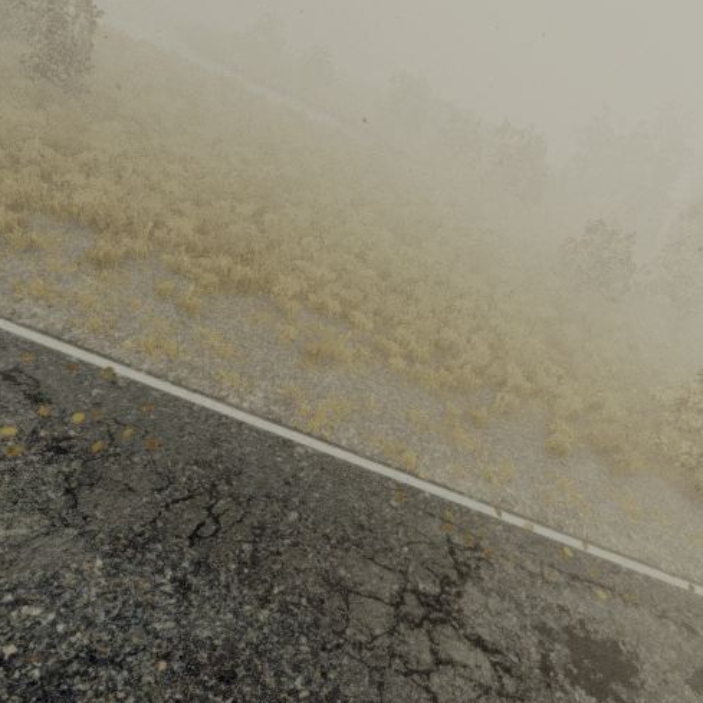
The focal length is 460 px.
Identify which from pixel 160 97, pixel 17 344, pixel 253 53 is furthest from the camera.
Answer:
pixel 253 53

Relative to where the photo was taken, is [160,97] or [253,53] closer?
[160,97]

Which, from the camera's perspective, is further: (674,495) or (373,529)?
(674,495)

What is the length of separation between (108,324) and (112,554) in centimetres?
378

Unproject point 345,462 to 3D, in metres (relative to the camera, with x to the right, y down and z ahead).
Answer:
(-0.06, 1.49, 6.30)

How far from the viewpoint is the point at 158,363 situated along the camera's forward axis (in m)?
6.82

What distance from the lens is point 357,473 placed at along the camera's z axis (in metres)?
6.20

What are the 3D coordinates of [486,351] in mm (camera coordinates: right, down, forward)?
(2954, -17, 9781)

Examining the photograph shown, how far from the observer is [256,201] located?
1151 cm

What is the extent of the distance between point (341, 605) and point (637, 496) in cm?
622

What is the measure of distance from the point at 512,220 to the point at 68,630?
2060 centimetres

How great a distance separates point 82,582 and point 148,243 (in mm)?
6600

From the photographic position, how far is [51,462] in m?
4.99

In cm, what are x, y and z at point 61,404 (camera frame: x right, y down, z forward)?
(-332, 60, 558)

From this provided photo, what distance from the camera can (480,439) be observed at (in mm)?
7860

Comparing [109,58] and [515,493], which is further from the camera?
[109,58]

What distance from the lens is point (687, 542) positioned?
750 cm

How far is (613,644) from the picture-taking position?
17.5 ft

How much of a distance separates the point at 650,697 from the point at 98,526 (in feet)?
20.0

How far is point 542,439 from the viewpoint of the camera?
8442mm

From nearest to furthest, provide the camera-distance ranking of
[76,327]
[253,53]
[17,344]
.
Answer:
[17,344], [76,327], [253,53]

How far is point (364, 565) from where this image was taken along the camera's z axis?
515 centimetres
